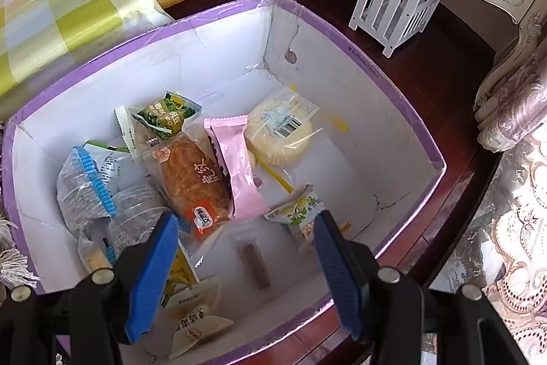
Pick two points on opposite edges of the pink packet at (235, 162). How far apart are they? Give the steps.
Real span ≈ 8.4 cm
Edge pixels: (225, 117), (249, 218)
Apparent span = √((249 - 225)² + (218 - 117)²) = 104 px
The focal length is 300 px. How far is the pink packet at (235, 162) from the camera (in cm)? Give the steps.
Depth = focal length · real span / apparent span = 300 · 8.4 / 104 = 24.2 cm
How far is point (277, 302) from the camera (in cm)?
22.7
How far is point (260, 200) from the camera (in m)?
0.24
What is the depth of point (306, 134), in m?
0.29
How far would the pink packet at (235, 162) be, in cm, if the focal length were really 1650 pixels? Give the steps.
Depth = focal length · real span / apparent span = 1650 · 8.4 / 104 = 133.3 cm
